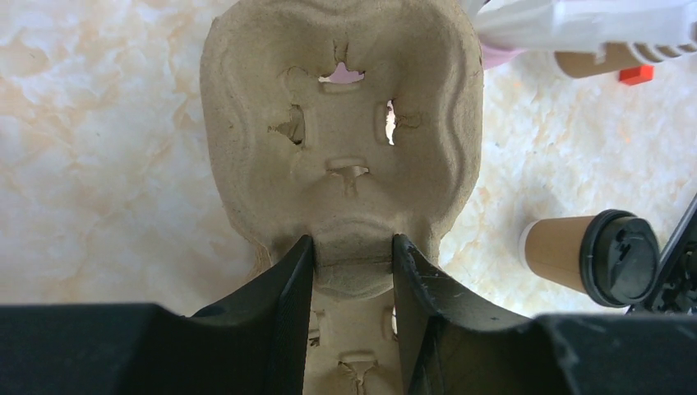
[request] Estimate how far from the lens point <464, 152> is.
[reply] 13.7 cm
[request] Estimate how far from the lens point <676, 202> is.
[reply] 50.4 cm
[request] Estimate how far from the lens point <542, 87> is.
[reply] 41.2 cm
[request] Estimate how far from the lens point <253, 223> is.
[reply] 14.0 cm
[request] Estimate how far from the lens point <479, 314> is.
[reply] 6.9 cm
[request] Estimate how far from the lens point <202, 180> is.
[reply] 28.1 cm
